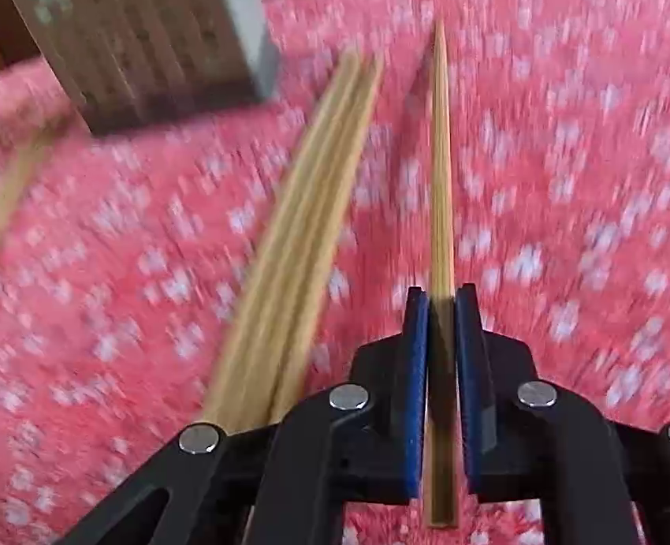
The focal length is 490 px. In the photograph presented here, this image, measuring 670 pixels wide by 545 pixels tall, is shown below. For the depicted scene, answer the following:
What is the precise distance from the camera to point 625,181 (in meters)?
0.168

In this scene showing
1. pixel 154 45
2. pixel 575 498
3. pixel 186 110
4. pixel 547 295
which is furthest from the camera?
pixel 186 110

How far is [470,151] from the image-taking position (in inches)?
7.81

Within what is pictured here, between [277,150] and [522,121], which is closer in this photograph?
[522,121]

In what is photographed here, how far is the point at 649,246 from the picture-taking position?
0.149 meters

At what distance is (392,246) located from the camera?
0.181m

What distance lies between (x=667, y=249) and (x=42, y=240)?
29.6 cm

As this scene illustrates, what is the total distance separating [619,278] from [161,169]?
218 millimetres

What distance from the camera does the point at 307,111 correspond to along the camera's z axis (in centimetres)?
24.0

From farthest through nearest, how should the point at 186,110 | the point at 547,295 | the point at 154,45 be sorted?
1. the point at 186,110
2. the point at 154,45
3. the point at 547,295

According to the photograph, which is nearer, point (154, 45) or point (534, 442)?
point (534, 442)

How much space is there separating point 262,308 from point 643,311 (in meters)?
0.131

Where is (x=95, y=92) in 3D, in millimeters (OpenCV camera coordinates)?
(-147, -96, 251)

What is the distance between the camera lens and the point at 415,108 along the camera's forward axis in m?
0.223

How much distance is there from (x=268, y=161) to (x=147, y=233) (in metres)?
0.068

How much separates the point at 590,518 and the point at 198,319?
15.8 centimetres

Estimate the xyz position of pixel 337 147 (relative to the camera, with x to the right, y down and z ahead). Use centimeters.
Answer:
(0.1, -5.6, 21.6)

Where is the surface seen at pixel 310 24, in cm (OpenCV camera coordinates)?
(-2.2, -16.3, 29.6)

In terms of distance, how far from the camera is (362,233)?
18.8 cm

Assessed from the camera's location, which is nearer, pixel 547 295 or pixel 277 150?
pixel 547 295

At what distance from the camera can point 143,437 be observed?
16.1cm

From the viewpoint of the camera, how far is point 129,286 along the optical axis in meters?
0.200

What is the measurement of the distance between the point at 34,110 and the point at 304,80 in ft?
0.823
